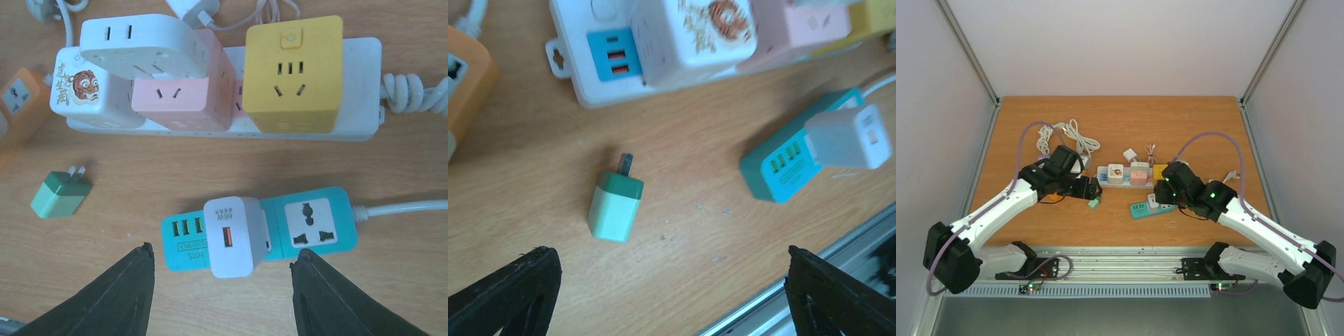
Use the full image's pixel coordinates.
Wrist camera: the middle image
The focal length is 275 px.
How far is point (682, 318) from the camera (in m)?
0.249
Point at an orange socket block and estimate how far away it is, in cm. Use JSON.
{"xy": [462, 83], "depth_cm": 15.4}
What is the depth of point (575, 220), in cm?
21.0
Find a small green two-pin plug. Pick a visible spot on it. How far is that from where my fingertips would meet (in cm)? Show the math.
Where the fingertips would meet: at (671, 263), depth ≈ 9.5 cm
Small green two-pin plug: at (616, 206), depth ≈ 18.1 cm
Ahead = object depth - fingertip depth = 18.1 - 9.5 = 8.6 cm
Right of the fingertips ≈ -3.6 cm
Down from the fingertips ≈ -0.7 cm
Distance = √(ahead² + right² + down²) = √(8.6² + (-3.6)² + (-0.7)²) = 9.3 cm
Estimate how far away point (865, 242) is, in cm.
34.9
